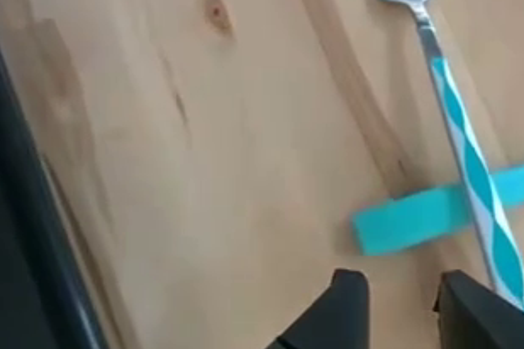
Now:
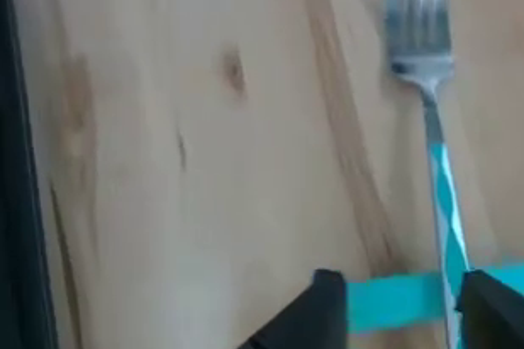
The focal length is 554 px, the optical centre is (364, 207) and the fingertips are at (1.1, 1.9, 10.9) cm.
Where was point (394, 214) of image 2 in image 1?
[402, 135]
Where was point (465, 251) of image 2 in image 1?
[483, 158]
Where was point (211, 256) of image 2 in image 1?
[227, 206]
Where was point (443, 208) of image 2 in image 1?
[455, 120]
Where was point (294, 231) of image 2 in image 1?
[306, 167]
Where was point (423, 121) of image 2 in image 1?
[418, 41]
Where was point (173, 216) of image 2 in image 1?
[182, 171]
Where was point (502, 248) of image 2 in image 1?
[508, 151]
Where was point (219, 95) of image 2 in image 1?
[206, 41]
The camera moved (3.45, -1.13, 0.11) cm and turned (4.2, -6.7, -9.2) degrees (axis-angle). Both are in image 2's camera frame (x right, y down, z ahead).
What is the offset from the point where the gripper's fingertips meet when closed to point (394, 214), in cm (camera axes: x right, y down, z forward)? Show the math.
In image 1: (402, 135)
Lens distortion: small
With the camera's turn undone = (402, 135) rotated by (-4.2, 6.7, 9.2) degrees = (475, 187)
Disparity in x = 475 - 394 = 81 px
Pixels from centre = 475 - 364 = 111 px
Depth = (focal length · move right - pixels from centre · move ahead) / disparity = (554 · 3.45 - 111 · 0.11) / 81 = (1911.3 - 12.21) / 81 = 1899.09 / 81 = 23.4 cm
Right of the camera = (x - centre x) · depth / focal length = (394 - 364) · 23.4 / 554 = 1.3 cm
Down from the camera = (y - centre y) · depth / focal length = (214 - 207) · 23.4 / 554 = 0.3 cm
Offset = (right, down, depth) - fingertips = (1.3, 0.3, 23.4) - (1.1, 1.9, 10.9) = (0.2, -1.6, 12.5) cm
Would closing now pinch that exact spot? no
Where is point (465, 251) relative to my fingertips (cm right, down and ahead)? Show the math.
In image 1: (483, 158)
Lens distortion: small
With the camera's turn undone = (483, 158) rotated by (-4.2, 6.7, 9.2) degrees = (555, 223)
Disparity in x = 555 - 465 = 90 px
Pixels from centre = 555 - 364 = 191 px
Depth = (focal length · move right - pixels from centre · move ahead) / disparity = (554 · 3.45 - 191 · 0.11) / 90 = (1911.3 - 21.01) / 90 = 1890.29 / 90 = 21.0 cm
Right of the camera = (x - centre x) · depth / focal length = (465 - 364) · 21.0 / 554 = 3.8 cm
Down from the camera = (y - centre y) · depth / focal length = (251 - 207) · 21.0 / 554 = 1.7 cm
Offset = (right, down, depth) - fingertips = (3.8, 1.7, 21.0) - (1.1, 1.9, 10.9) = (2.7, -0.2, 10.1) cm
Would closing now pinch that exact spot? no
